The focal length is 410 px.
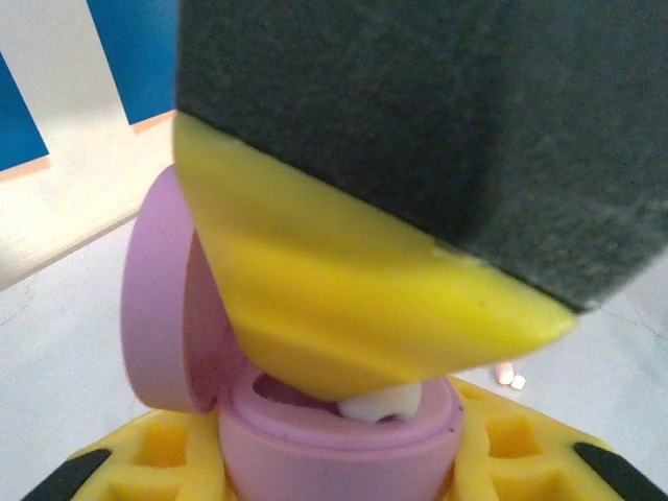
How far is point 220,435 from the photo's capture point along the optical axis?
0.200ft

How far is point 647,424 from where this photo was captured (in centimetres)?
31.0

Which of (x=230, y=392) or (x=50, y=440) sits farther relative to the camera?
(x=50, y=440)

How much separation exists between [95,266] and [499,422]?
581mm

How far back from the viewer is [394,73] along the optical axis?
0.097 feet

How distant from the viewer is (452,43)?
1.14 inches

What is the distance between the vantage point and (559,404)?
32.8 centimetres

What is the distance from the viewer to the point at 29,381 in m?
0.38

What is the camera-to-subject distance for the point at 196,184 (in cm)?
3.5

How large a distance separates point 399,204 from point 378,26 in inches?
0.51

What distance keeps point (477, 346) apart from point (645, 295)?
0.51m

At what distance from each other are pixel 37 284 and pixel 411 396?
0.60m

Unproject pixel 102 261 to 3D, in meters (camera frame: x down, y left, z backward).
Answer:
(0.015, 0.311, -0.546)

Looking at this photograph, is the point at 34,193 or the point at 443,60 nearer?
the point at 443,60

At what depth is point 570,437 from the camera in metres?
0.06

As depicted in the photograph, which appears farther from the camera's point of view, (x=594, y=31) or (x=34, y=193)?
(x=34, y=193)

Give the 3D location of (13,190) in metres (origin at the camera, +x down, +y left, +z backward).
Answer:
(-0.075, 0.404, -0.510)
